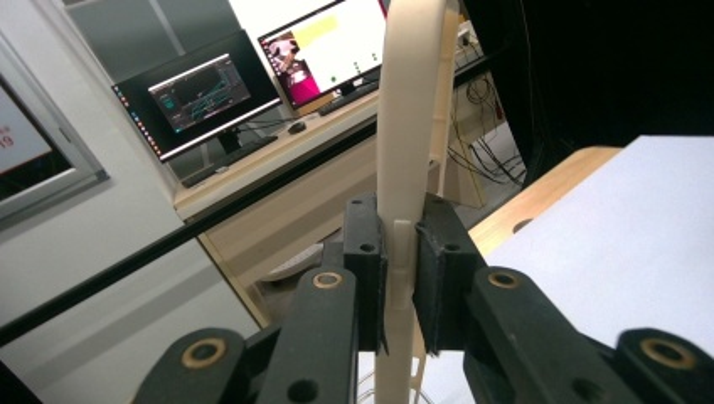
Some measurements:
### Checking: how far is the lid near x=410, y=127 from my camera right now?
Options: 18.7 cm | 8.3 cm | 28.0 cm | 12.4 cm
8.3 cm

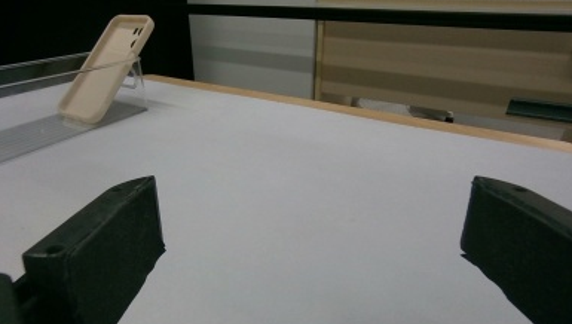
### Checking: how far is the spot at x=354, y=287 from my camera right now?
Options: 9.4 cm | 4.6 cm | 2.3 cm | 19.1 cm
19.1 cm

